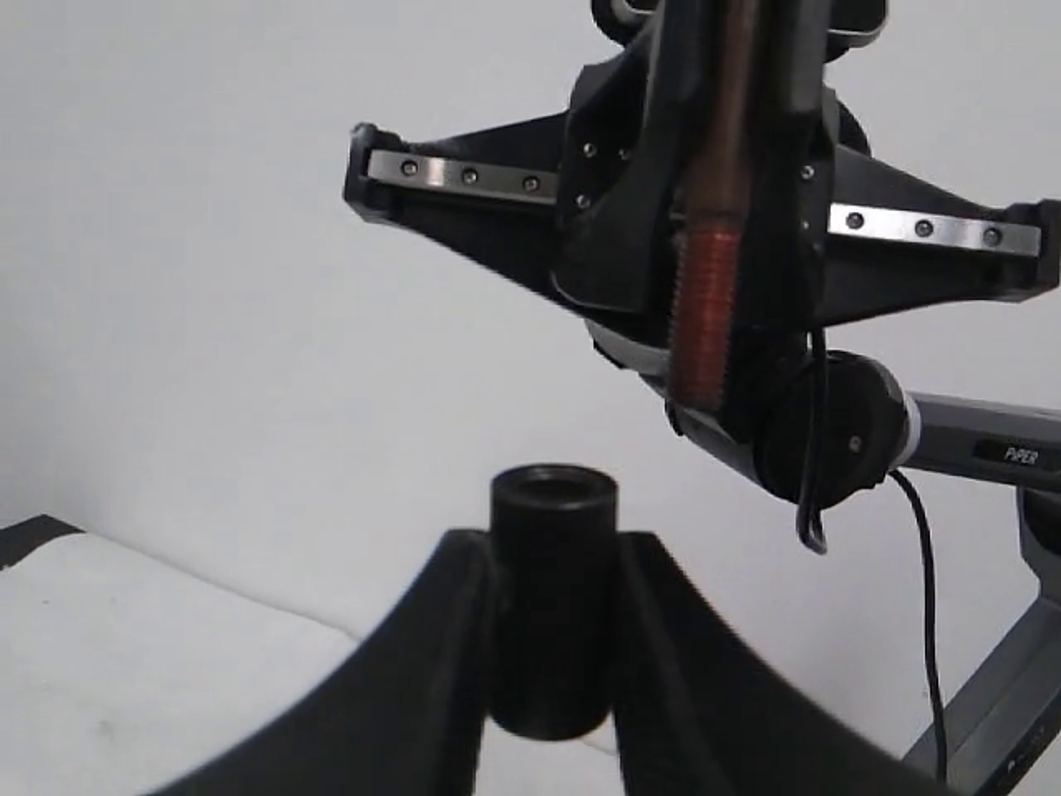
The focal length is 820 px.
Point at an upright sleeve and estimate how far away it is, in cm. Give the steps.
Pixel: (554, 614)
Opposite edges: (554, 465), (554, 740)
Size in the image = 740 − 465 = 275 px
Actual size ≈ 3.5 cm
Distance from the camera = focal length × actual size ÷ size in the image = 820 × 3.5 ÷ 275 = 10.4 cm
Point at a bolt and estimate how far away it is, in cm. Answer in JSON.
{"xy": [705, 297], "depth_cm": 12.5}
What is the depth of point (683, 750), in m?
0.069
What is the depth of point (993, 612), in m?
0.677
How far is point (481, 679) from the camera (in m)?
0.105
